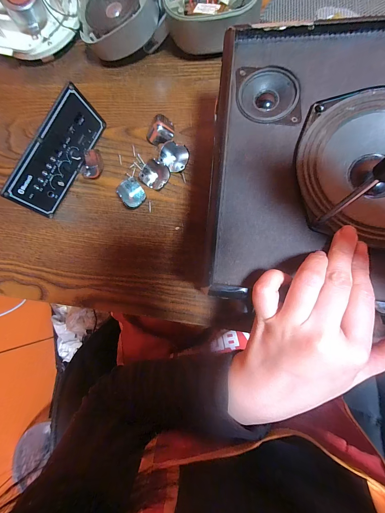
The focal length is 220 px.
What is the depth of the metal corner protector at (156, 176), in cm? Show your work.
Opposite edges: (141, 168), (167, 183)
True span ≈ 3.7 cm
Span in pixels = sqrt((167 - 141)^2 + (183 - 168)^2) = 30 px
Distance = focal length * true span / span in pixels = 220 * 3.7 / 30 = 27.1 cm
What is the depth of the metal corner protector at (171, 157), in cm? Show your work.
Opposite edges: (172, 140), (172, 173)
True span ≈ 4.1 cm
Span in pixels = 173 - 140 = 33 px
Distance = focal length * true span / span in pixels = 220 * 4.1 / 33 = 27.3 cm
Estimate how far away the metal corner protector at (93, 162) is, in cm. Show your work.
Opposite edges: (92, 149), (92, 179)
True span ≈ 4.0 cm
Span in pixels = 179 - 149 = 30 px
Distance = focal length * true span / span in pixels = 220 * 4.0 / 30 = 29.3 cm
